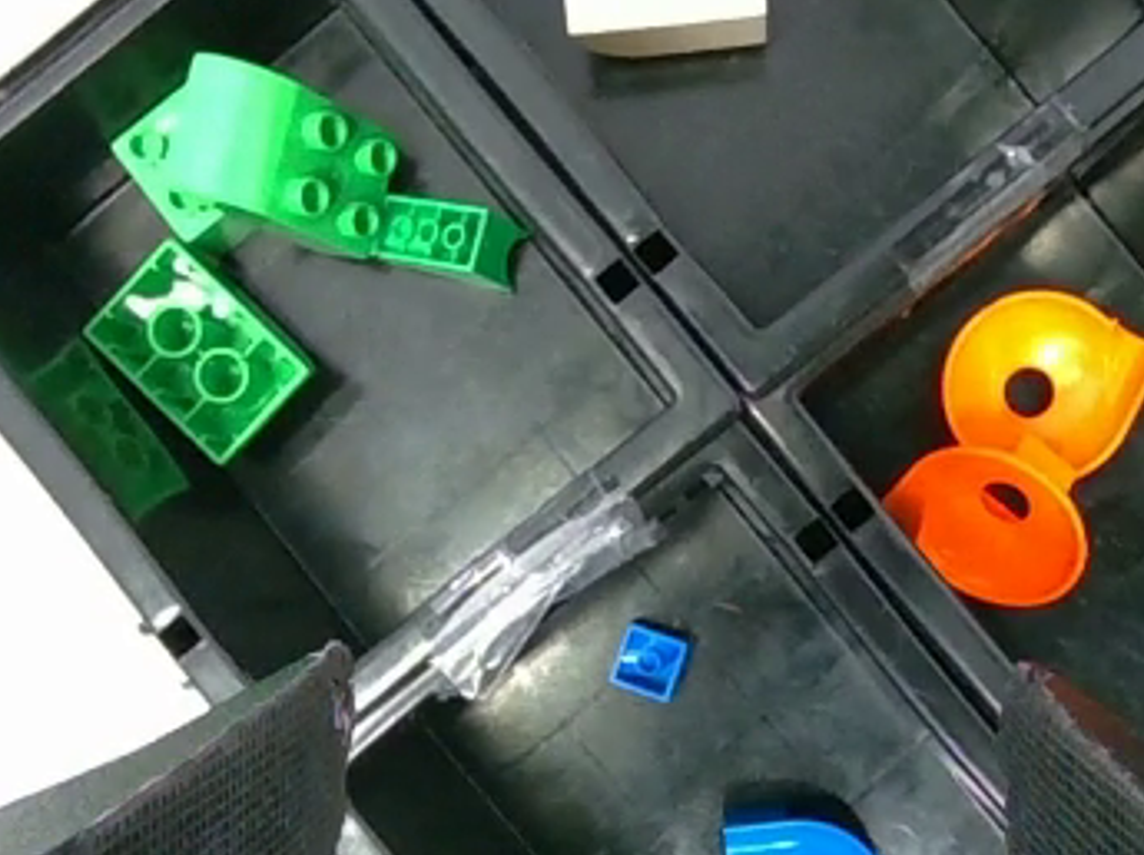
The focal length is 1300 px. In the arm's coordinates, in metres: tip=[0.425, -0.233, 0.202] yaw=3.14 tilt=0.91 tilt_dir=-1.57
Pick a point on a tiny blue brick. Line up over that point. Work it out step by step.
Tiny blue brick: at (654, 657)
Where the gripper would land: (705, 612)
Error right in the image ≈ -0.013 m
Error up in the image ≈ -0.011 m
Image right, in the arm's axes = (cos(yaw), sin(yaw)) = (cos(3.14), sin(3.14)) = (-1.000, 0.002)
Image up, in the arm's axes = (-sin(yaw), cos(yaw)) = (-0.002, -1.000)
Move = error right × image right + error up × image up = -0.013 × (-1.000, 0.002) + (-0.011) × (-0.002, -1.000) = (0.013, 0.011) m
Goal = tip + move = (0.425, -0.233) + (0.013, 0.011) = (0.438, -0.222) m
Distance to move = √(0.013² + 0.011²) = 0.017 m
Lined up to begin with (within 0.02 m)? 0.017 < 0.02, so yes
